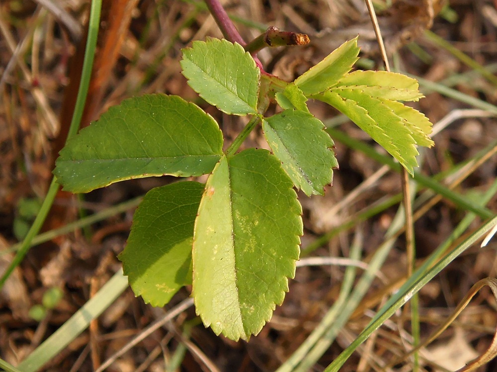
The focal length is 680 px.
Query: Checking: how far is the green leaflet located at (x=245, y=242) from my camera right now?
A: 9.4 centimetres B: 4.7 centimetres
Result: A
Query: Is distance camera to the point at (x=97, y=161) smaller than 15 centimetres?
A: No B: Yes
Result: B
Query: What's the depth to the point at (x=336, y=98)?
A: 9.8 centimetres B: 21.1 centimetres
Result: A
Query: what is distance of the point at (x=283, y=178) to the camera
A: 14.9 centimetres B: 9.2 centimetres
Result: B
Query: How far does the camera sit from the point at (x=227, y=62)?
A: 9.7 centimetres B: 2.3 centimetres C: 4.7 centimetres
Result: A
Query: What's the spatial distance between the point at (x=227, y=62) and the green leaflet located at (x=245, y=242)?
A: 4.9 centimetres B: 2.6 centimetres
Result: B
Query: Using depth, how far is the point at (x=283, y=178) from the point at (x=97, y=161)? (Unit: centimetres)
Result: 2.7 centimetres
